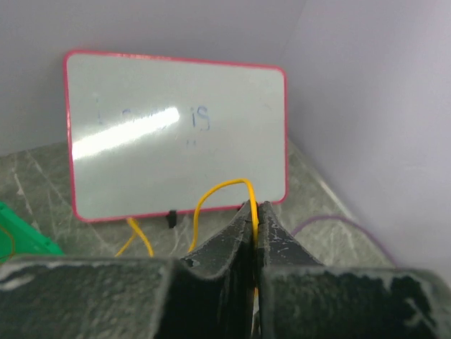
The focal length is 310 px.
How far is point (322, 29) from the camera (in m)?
0.756
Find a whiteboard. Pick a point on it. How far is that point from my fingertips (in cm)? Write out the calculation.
Where the fingertips would meet: at (259, 204), depth ≈ 14.9 cm
Whiteboard: at (177, 121), depth ≈ 59.9 cm
Forward = object depth - fingertip depth = 59.9 - 14.9 = 45.0 cm
Right of the fingertips ≈ -17.8 cm
Down from the fingertips ≈ -10.8 cm
Total distance = √(forward² + right² + down²) = √(45.0² + (-17.8)² + (-10.8)²) = 49.6 cm
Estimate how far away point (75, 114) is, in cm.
53.0
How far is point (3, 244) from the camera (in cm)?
48.5
